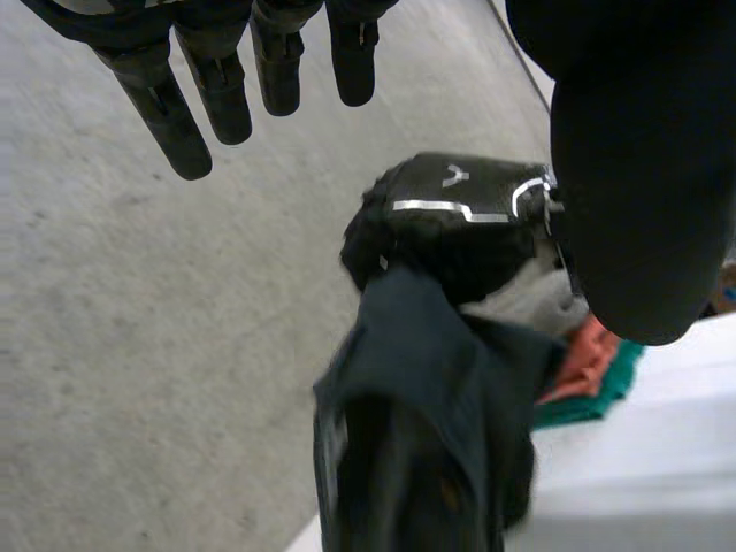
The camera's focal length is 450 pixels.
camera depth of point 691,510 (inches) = 14
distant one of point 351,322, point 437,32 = point 437,32
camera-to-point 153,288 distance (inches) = 26
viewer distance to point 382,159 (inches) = 47
